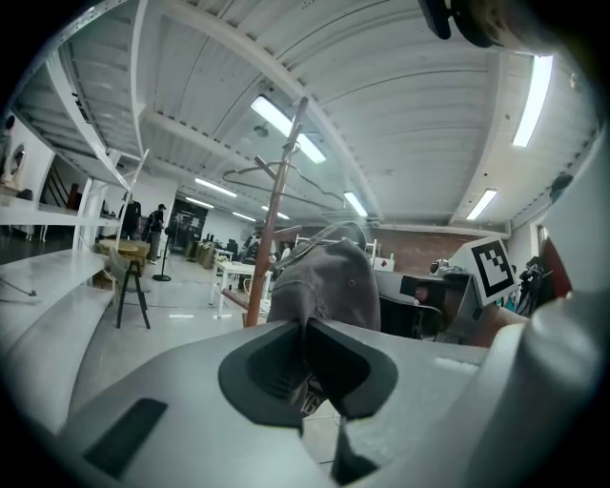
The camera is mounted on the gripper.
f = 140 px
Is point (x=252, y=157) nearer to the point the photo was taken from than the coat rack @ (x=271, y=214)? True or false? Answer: false
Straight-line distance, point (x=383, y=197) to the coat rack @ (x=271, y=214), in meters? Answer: Just about 3.764 m.
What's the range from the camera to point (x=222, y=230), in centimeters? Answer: Estimated at 512.3 cm.
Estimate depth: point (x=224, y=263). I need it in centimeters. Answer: 206.7 cm.
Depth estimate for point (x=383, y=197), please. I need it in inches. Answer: About 130.8 in.
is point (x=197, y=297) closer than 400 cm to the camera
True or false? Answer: true
